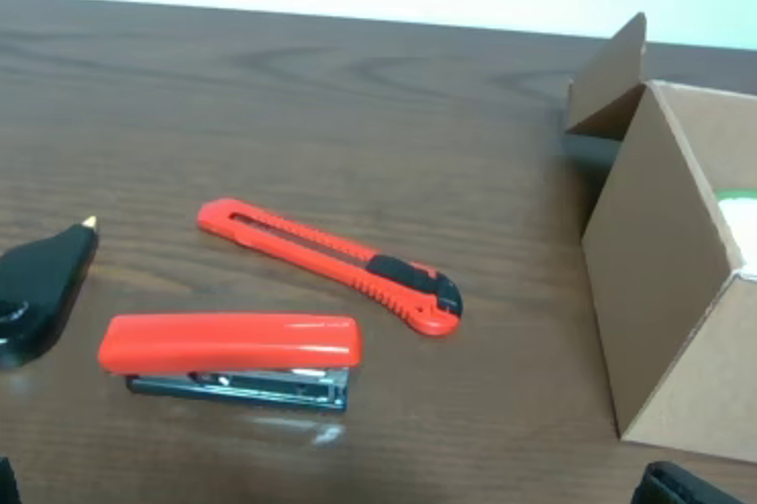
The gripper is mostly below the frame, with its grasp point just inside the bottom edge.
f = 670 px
**Question:** How far must you still advance to be level with the red box cutter near <405, 284>?
**Answer:** around 212 mm

**Question:** Does aligning the hand with the red stapler near <272, 360> involve moving right?
**Answer:** nope

**Question:** How far must the end effector move forward until its tips are level with the red stapler near <272, 360>?
**Answer:** around 142 mm

**Question:** The red box cutter near <405, 284>: left or right of the hand?
**Answer:** right

